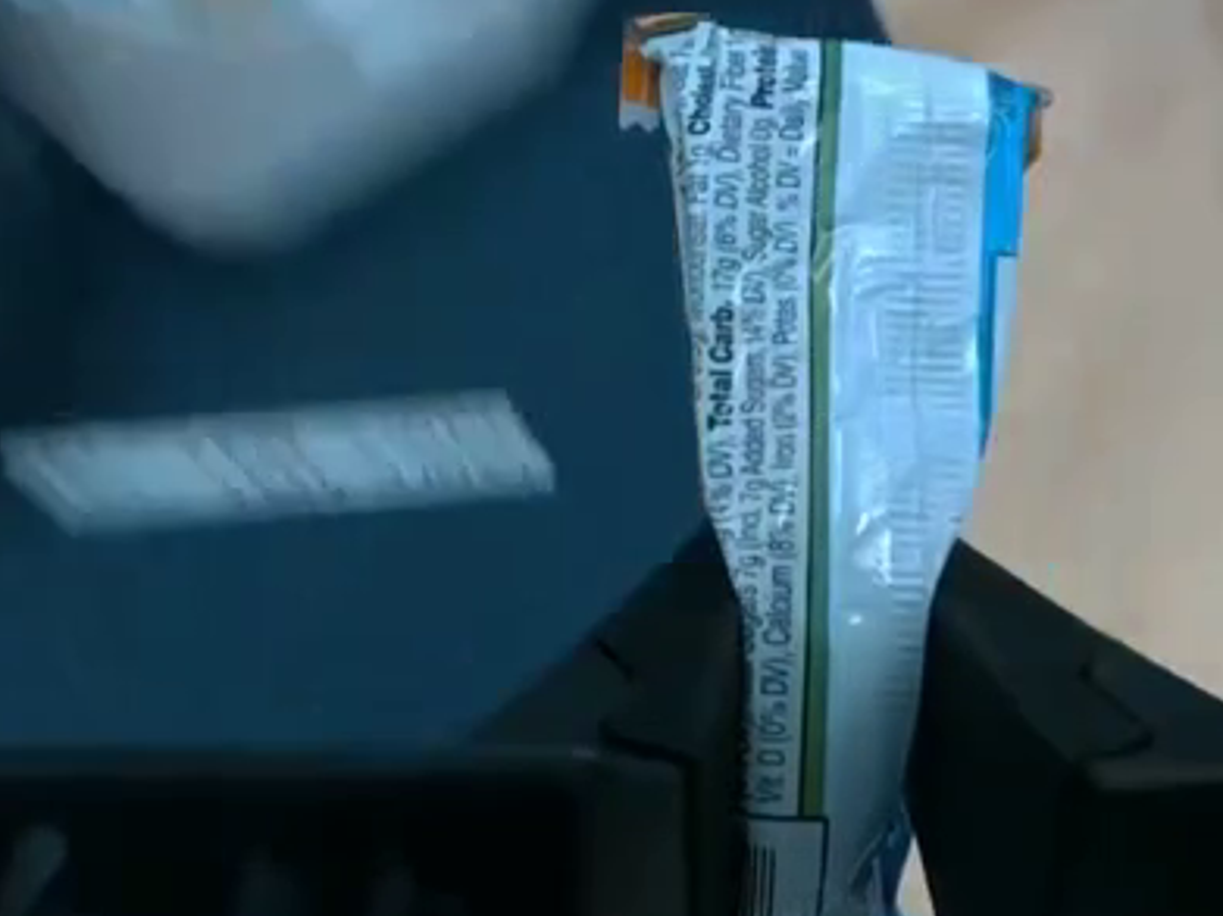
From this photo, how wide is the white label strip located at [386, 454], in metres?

Approximately 0.022 metres.

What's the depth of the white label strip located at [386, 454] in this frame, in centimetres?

The white label strip located at [386, 454] sits about 21.5 centimetres away.

